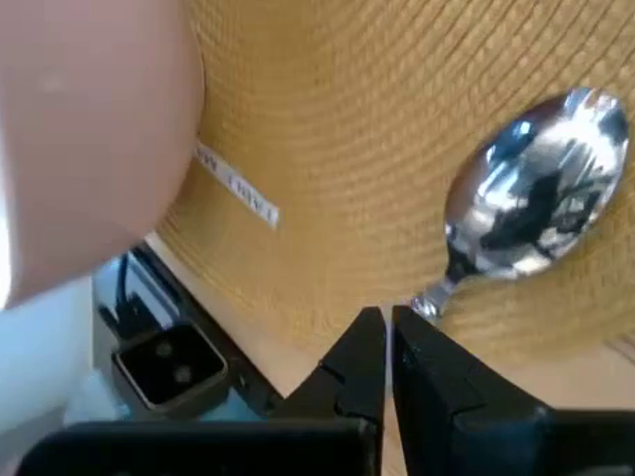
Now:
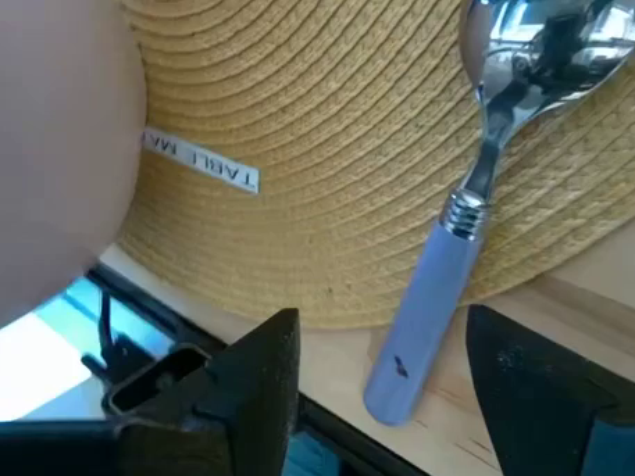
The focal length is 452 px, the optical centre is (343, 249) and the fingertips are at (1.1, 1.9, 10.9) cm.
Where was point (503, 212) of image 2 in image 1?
[452, 318]
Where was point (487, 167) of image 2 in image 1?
[449, 282]
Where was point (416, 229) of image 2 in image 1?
[389, 303]
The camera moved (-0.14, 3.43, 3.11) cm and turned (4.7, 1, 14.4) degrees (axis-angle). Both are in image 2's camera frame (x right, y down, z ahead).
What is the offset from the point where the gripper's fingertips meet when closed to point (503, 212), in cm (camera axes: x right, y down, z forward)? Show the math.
In image 1: (452, 318)
Lens distortion: small
Corrected for the turn = (452, 318) rotated by (-4.7, -1, -14.4) degrees = (464, 327)
Disparity in y = 327 - 212 = 115 px
Pixels from centre = 327 - 249 = 78 px
Depth = (focal length * move down - pixels from centre * move ahead) / disparity = (452 * 3.43 - 78 * 3.11) / 115 = (1550.36 - 242.58) / 115 = 1307.78 / 115 = 11.4 cm
Right of the camera = (x - centre x) * depth / focal length = (503 - 343) * 11.4 / 452 = 4.0 cm
Down from the camera = (y - centre y) * depth / focal length = (212 - 249) * 11.4 / 452 = -0.9 cm
From the fingertips = (right, down, depth) - fingertips = (4.0, -0.9, 11.4) - (1.1, 1.9, 10.9) = (2.9, -2.8, 0.5) cm
Between the fingers? no
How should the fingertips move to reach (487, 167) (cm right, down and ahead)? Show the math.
In image 1: (449, 282)
Lens distortion: small
Corrected for the turn = (449, 282) rotated by (-4.7, -1, -14.4) degrees = (451, 292)
Disparity in y = 292 - 167 = 125 px
Pixels from centre = 292 - 249 = 43 px
Depth = (focal length * move down - pixels from centre * move ahead) / disparity = (452 * 3.43 - 43 * 3.11) / 125 = (1550.36 - 133.73) / 125 = 1416.63 / 125 = 11.3 cm
Right of the camera = (x - centre x) * depth / focal length = (487 - 343) * 11.3 / 452 = 3.6 cm
Down from the camera = (y - centre y) * depth / focal length = (167 - 249) * 11.3 / 452 = -2.1 cm
From the fingertips = (right, down, depth) - fingertips = (3.6, -2.1, 11.3) - (1.1, 1.9, 10.9) = (2.5, -4.0, 0.4) cm
Between the fingers? no
